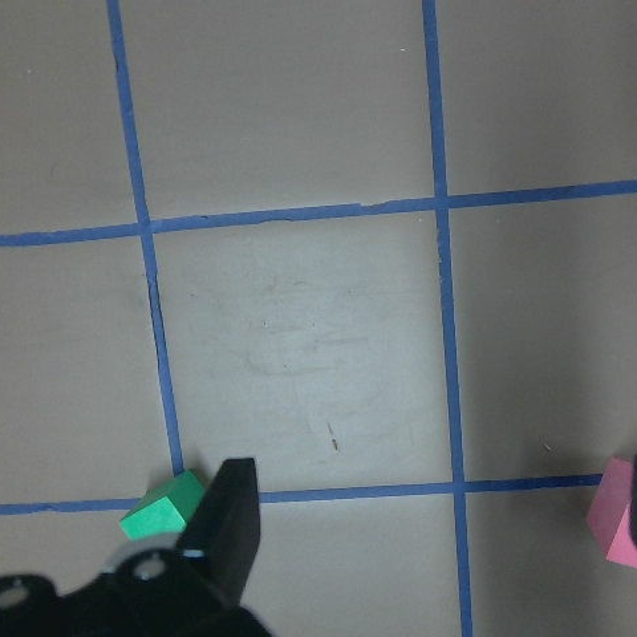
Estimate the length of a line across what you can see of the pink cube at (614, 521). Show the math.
Real span: about 7.6 cm
Edges: (606, 466), (621, 563)
Span in pixels = sqrt((621 - 606)^2 + (563 - 466)^2) = 98 px
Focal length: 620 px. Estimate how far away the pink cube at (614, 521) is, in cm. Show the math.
Distance from the camera = focal length * real span / span in pixels = 620 * 7.6 / 98 = 48.1 cm
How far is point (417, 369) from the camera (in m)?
0.513
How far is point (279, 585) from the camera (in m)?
0.555
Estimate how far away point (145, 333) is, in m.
0.519
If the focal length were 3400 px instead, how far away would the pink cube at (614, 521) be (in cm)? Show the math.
Distance from the camera = focal length * real span / span in pixels = 3400 * 7.6 / 98 = 263.7 cm
